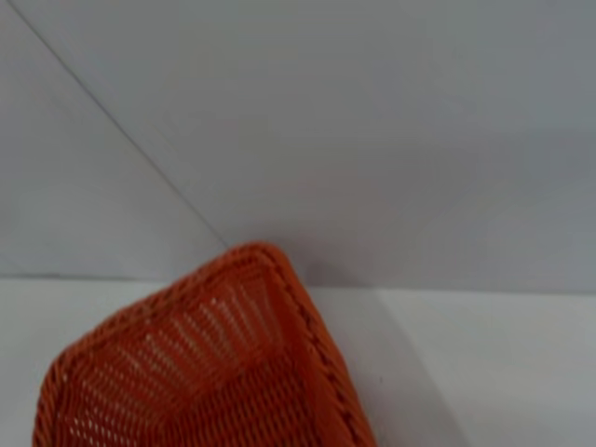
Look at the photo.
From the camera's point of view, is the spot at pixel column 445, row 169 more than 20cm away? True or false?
True
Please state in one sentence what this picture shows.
The picture shows part of a reddish-orange woven basket resting on a white surface in front of a pale grey backdrop.
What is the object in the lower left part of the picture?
It is a woven basket.
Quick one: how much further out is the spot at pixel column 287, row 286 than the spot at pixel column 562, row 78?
12.8cm
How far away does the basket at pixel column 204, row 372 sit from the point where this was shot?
47.5cm
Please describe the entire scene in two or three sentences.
A reddish-orange basket with a braided rim stands on a plain white surface, and only part of it is within the frame. Behind it is a pale grey, wall-like backdrop crossed by a thin diagonal line. The image is slightly blurred, and a soft shadow falls to the right of the basket.
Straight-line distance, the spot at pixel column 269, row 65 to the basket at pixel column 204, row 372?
27.5cm
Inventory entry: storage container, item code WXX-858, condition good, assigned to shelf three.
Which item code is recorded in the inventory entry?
WXX-858
